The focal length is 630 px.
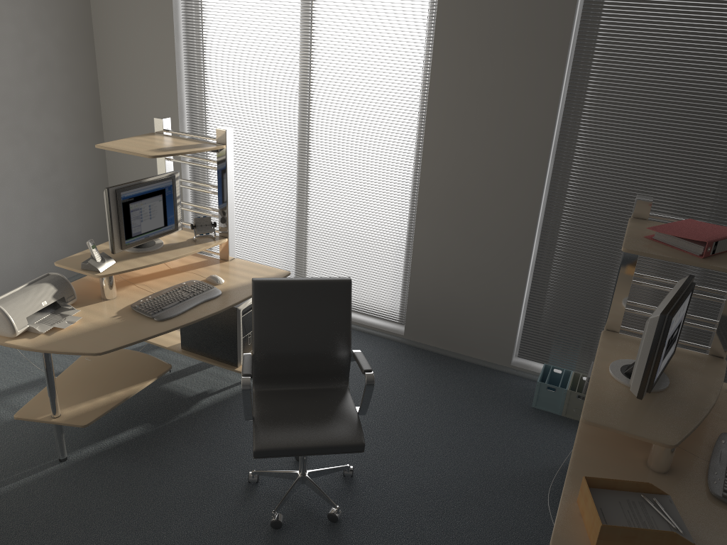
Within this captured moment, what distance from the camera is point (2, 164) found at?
4.48 meters

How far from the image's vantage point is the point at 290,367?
3.10 m

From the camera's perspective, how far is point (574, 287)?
4.06 metres

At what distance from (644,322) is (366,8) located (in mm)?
2699

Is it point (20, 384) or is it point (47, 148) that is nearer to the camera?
point (20, 384)

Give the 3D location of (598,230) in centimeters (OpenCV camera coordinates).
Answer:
(145, -26, 388)

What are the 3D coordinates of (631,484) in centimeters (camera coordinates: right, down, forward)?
(93, 73, 218)

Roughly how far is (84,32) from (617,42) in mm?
3857

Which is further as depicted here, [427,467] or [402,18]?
[402,18]

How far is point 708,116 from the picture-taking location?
135 inches

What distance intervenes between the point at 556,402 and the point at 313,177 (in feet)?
7.49

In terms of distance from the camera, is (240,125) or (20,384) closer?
(20,384)

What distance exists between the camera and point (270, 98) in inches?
184

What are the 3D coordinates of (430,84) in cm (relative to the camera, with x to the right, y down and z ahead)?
(42, -118, 394)

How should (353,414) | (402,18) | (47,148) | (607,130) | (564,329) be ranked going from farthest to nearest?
(47,148) → (564,329) → (402,18) → (607,130) → (353,414)

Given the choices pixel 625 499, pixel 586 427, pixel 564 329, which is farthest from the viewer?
pixel 564 329

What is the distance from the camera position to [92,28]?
491 cm

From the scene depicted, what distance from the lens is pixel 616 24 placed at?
3466 millimetres

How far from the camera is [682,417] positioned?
8.09 feet

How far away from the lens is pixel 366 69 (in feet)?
13.7

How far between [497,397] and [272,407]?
1.72m

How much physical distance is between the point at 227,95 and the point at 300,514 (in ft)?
10.4

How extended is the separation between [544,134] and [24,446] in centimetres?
341
